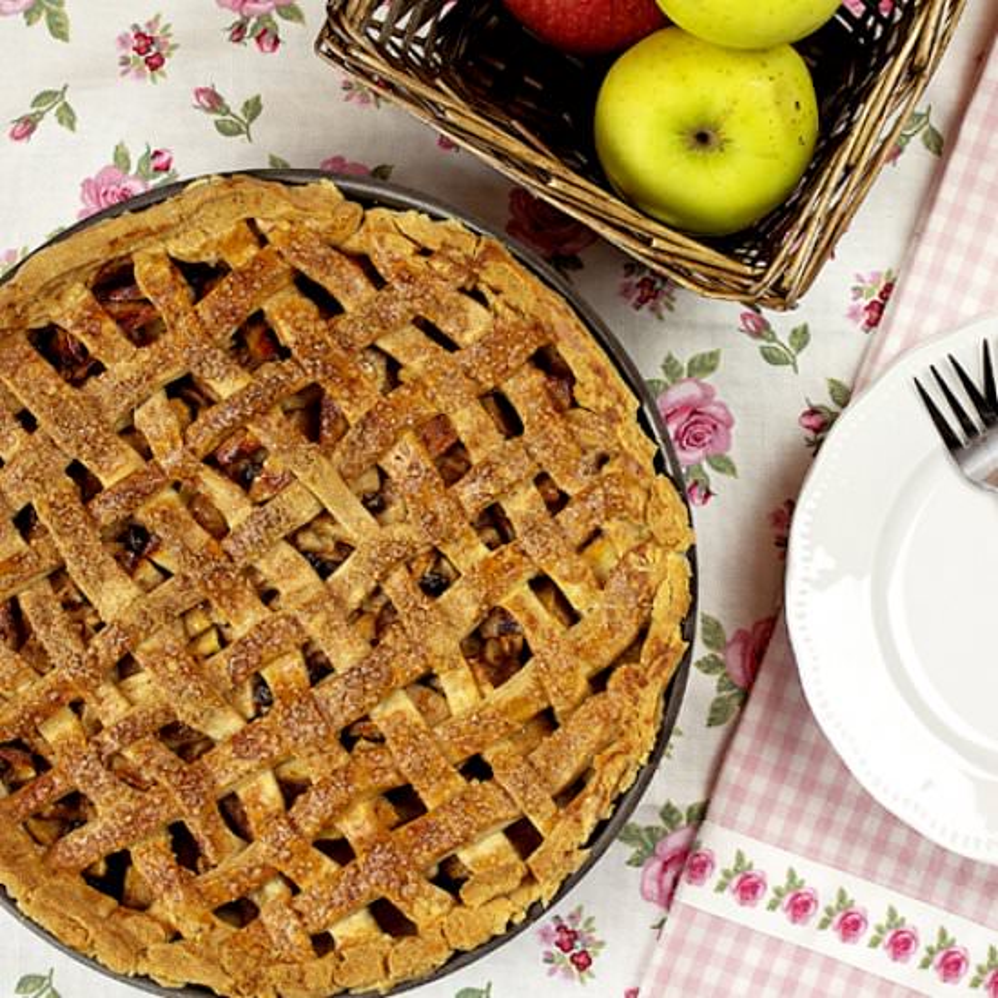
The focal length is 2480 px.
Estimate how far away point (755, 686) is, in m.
0.919
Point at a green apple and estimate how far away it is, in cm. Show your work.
Location: (704, 129)
Opposite edges: (594, 126), (817, 133)
Size in pixels = √((817 - 594)² + (133 - 126)²) = 223 px
Real size ≈ 7.4 cm
Depth = focal length × real size / size in pixels = 2480 × 7.4 / 223 = 82.3 cm
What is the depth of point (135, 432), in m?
0.847
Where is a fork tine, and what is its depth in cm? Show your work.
Location: (957, 407)
Opposite edges: (931, 367), (973, 438)
Size in pixels = √((973 - 931)² + (438 - 367)²) = 82 px
Real size ≈ 2.9 cm
Depth = focal length × real size / size in pixels = 2480 × 2.9 / 82 = 87.7 cm
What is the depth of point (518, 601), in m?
0.832
